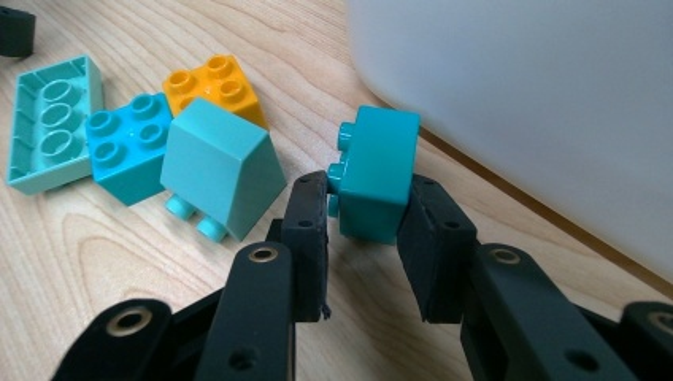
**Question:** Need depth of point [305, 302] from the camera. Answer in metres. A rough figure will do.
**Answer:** 0.08m from the camera.

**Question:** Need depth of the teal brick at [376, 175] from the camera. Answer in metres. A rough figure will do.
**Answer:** 0.09m from the camera.

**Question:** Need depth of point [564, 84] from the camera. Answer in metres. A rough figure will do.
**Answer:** 0.08m from the camera.

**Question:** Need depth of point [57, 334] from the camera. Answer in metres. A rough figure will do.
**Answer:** 0.11m from the camera.

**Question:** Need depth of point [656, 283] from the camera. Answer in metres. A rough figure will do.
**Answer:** 0.11m from the camera.

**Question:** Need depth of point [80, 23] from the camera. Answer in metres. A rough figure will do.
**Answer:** 0.20m from the camera.

